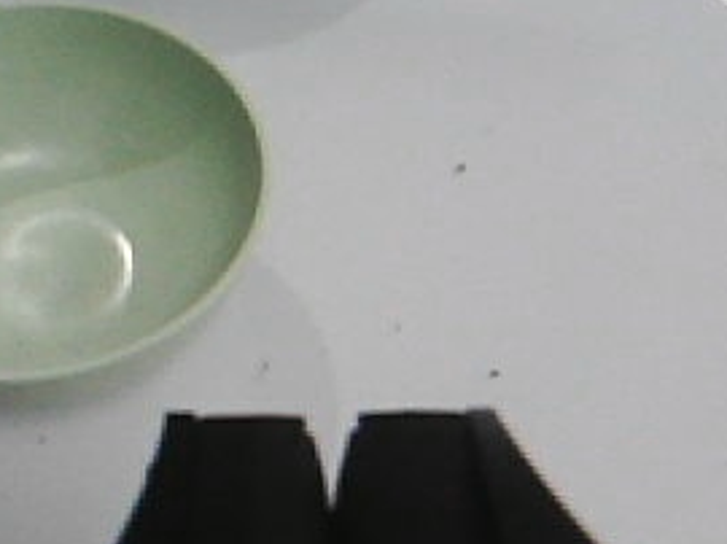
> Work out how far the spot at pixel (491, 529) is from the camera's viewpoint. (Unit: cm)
10 cm.
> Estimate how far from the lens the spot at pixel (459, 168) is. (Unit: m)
0.46 m.
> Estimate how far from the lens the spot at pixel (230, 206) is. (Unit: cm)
40 cm.
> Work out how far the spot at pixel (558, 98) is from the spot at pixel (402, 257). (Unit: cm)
10 cm.
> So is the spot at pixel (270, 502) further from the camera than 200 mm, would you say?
No.
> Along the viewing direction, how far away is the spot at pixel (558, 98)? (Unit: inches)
19 in.
